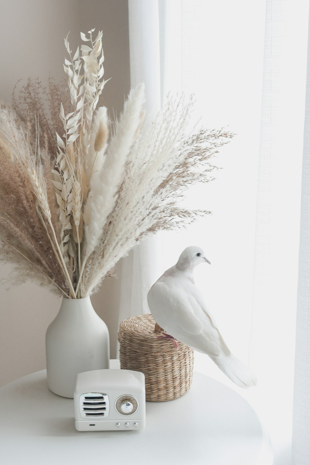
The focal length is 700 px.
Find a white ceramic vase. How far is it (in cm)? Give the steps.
Position in the image: (75, 345)
Endpoints: (61, 395), (88, 296)
Span in pixels = √((88 - 61)² + (395 - 296)²) = 103 px
Real span ≈ 16.6 cm
Depth = focal length · real span / span in pixels = 700 · 16.6 / 103 = 112.8 cm
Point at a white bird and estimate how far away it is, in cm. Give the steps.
Position in the image: (193, 316)
Endpoints: (166, 271), (243, 387)
Span in pixels = √((243 - 166)² + (387 - 271)²) = 139 px
Real span ≈ 21.3 cm
Depth = focal length · real span / span in pixels = 700 · 21.3 / 139 = 107.3 cm
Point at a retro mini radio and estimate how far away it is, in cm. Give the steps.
Position in the image: (109, 400)
Endpoints: (74, 403), (144, 397)
Span in pixels = √((144 - 74)² + (403 - 397)²) = 70 px
Real span ≈ 10.6 cm
Depth = focal length · real span / span in pixels = 700 · 10.6 / 70 = 106.0 cm
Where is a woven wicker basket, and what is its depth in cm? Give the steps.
Position in the image: (155, 359)
Endpoints: (123, 321), (184, 393)
Span in pixels = √((184 - 123)² + (393 - 321)²) = 94 px
Real span ≈ 15.3 cm
Depth = focal length · real span / span in pixels = 700 · 15.3 / 94 = 113.9 cm
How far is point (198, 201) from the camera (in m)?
1.35
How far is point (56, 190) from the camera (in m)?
1.10
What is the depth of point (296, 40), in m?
1.13
